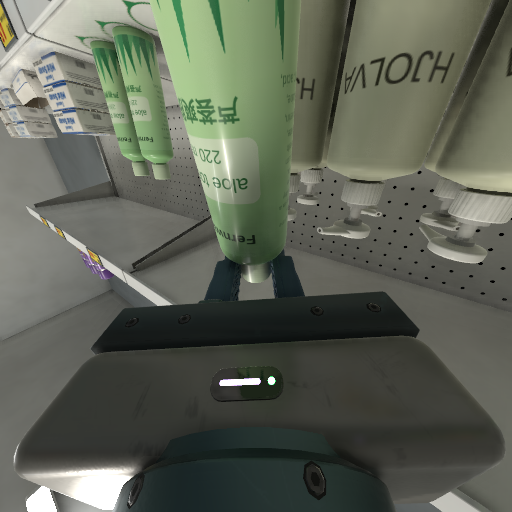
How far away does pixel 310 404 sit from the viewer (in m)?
0.044

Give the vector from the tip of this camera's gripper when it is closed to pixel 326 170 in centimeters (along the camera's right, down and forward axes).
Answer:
(16.9, -20.0, 27.9)

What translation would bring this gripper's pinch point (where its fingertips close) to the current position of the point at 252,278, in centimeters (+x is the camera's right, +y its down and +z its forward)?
(-0.2, 2.1, -2.2)

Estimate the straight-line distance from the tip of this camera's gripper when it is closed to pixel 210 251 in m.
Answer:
0.390

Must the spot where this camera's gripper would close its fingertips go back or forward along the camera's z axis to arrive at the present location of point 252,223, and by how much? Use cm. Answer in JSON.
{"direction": "back", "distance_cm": 7.2}

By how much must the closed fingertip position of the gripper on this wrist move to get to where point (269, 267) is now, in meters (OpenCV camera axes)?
(0.011, 0.013, -0.021)

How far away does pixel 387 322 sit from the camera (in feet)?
0.205

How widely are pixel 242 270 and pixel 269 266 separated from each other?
0.069ft

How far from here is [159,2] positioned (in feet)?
0.161

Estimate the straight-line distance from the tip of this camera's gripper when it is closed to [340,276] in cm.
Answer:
34.4

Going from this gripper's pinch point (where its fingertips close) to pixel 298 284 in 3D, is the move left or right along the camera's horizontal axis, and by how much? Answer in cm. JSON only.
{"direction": "right", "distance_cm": 2.4}

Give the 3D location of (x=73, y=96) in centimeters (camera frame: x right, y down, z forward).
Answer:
(-29.7, -26.0, 30.1)

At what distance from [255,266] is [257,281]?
18 mm

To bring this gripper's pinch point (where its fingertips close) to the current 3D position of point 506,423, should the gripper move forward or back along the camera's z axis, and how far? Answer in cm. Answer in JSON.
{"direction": "forward", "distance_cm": 3.9}

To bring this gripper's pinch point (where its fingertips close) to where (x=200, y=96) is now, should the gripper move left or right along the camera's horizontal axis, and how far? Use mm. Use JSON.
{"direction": "left", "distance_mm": 17}

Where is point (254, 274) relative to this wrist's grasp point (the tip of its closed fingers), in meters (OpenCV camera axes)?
(-0.001, 0.018, -0.026)

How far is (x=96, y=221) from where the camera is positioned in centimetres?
72.4

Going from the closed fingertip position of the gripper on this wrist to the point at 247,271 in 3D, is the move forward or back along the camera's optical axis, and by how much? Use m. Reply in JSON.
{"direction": "back", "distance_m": 0.026}

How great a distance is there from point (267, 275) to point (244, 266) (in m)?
0.022

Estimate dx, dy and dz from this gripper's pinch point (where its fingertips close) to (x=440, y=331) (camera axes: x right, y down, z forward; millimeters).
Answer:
(307, 129, 144)
